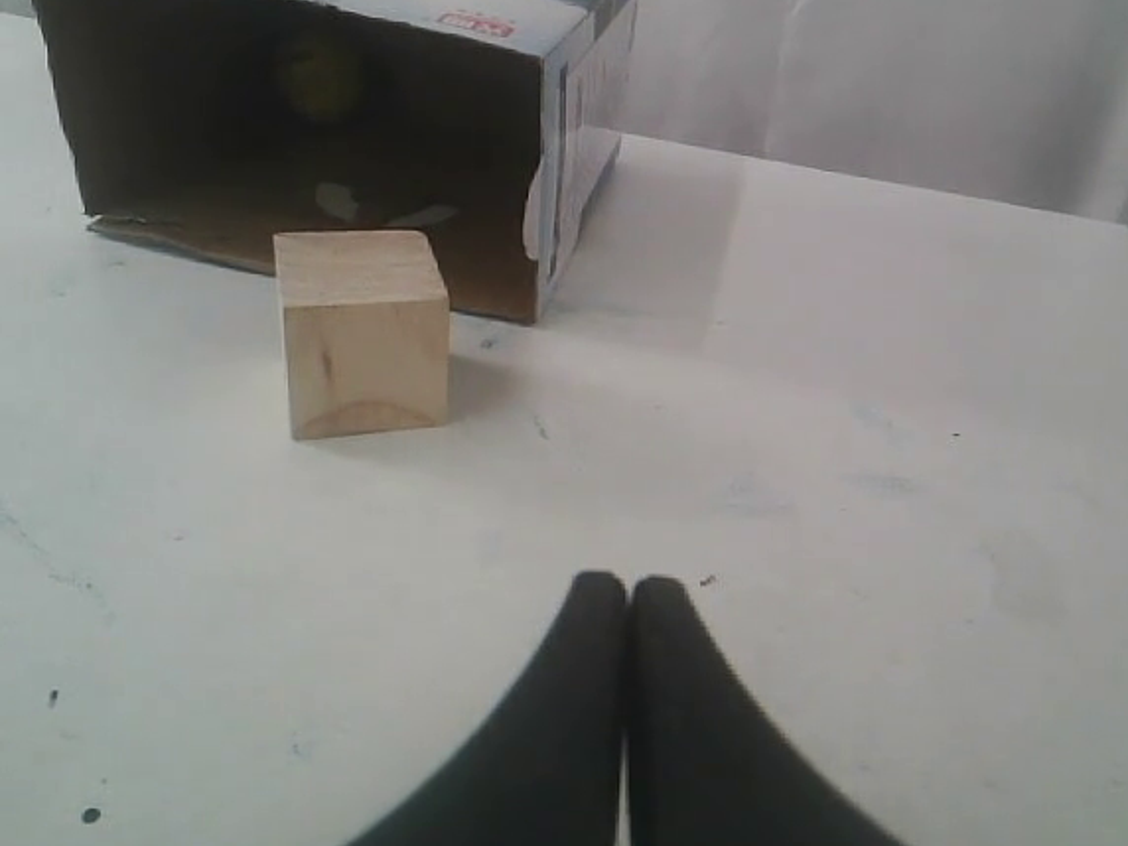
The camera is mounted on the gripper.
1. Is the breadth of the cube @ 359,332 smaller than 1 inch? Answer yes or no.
no
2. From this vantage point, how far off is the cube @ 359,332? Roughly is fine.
Somewhere near 36 centimetres.
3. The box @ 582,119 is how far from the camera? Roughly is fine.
50 centimetres from the camera.
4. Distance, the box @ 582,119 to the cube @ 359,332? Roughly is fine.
My estimate is 19 centimetres.
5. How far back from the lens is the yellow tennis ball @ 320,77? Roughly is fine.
I'd say 61 centimetres.
